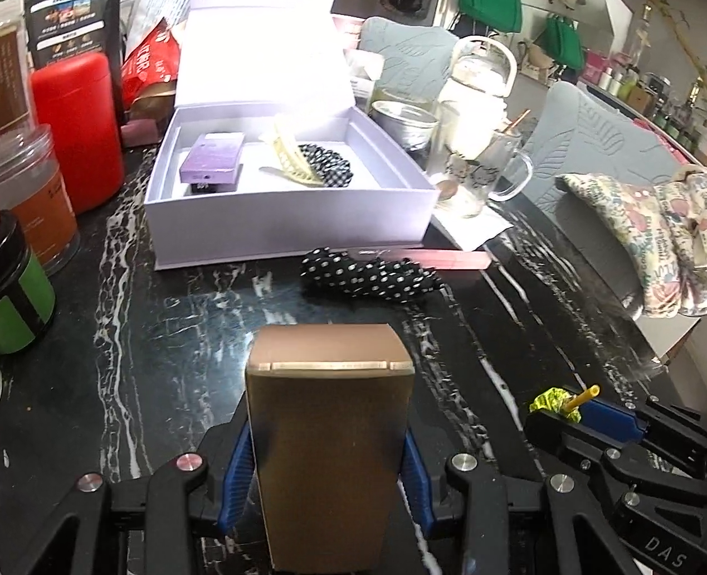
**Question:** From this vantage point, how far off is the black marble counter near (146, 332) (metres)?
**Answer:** 0.186 m

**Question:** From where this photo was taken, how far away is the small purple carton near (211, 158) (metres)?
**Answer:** 0.274 m

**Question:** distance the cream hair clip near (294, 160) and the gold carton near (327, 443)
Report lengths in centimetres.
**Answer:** 29.2 cm

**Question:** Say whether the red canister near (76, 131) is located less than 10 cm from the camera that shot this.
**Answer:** Nope

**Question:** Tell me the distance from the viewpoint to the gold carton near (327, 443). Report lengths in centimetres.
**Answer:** 8.5 cm

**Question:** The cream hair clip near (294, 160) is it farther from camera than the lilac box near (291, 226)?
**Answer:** Yep

